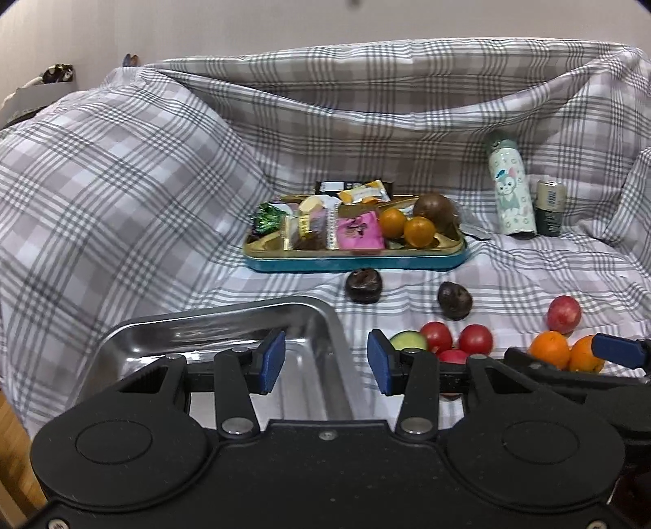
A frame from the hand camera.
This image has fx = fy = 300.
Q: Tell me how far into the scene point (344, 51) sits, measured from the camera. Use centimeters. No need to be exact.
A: 42 cm
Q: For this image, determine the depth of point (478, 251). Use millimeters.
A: 368 mm
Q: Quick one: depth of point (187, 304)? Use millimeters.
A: 358 mm
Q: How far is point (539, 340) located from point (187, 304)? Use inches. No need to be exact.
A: 16 in
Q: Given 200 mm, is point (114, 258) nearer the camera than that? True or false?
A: False
